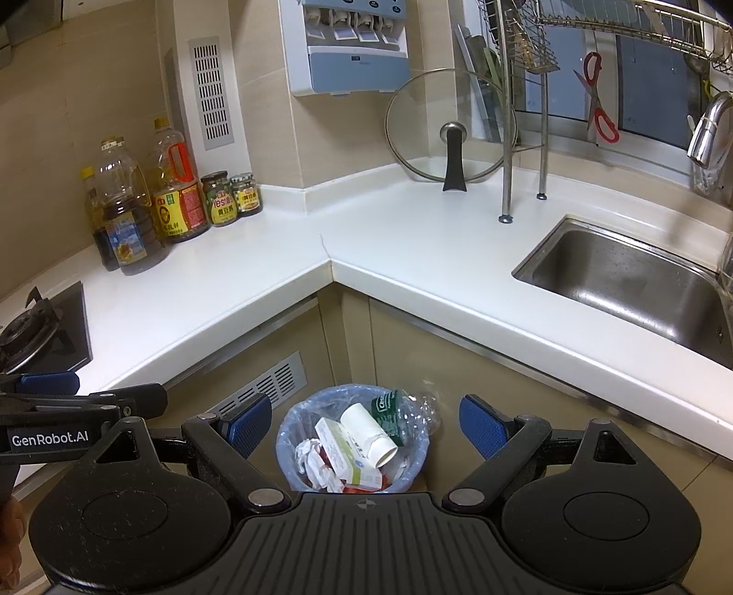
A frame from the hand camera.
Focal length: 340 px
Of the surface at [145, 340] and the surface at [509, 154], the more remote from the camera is the surface at [509, 154].
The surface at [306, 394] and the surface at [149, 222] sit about 467 millimeters from each other.
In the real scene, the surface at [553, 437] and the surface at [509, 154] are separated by 592 millimeters, point to point.
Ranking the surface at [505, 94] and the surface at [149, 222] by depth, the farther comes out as the surface at [149, 222].
